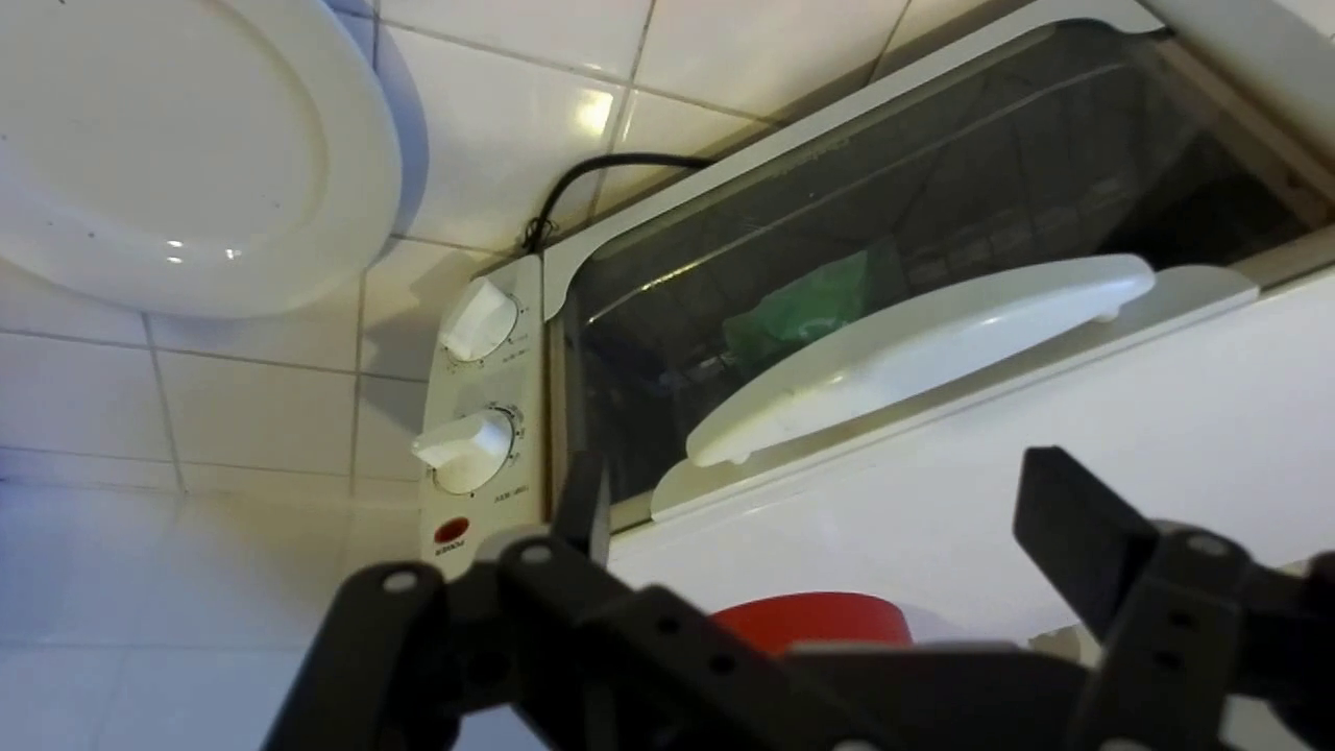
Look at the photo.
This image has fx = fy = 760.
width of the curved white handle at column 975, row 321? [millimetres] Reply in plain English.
Somewhere near 27 mm.
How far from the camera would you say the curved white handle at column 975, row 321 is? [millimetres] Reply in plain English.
I'd say 215 mm.
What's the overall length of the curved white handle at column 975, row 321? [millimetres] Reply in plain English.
Roughly 145 mm.
